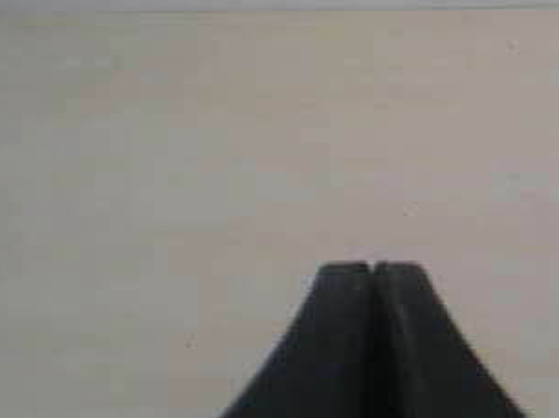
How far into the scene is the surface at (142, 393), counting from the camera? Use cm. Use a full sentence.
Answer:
The distance from the camera to the surface at (142, 393) comes out to 38.2 centimetres.
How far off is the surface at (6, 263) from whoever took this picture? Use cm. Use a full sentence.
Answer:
The image puts the surface at (6, 263) at a depth of 45.7 centimetres.
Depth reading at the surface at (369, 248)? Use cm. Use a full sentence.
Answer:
From where the picture was taken, the surface at (369, 248) is about 43.8 centimetres away.
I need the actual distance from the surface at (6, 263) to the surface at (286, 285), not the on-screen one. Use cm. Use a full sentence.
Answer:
Taking depth into account, the surface at (6, 263) and the surface at (286, 285) are 13.8 centimetres apart.
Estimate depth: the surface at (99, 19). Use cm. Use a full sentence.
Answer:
The camera sees the surface at (99, 19) at a depth of 68.1 centimetres.
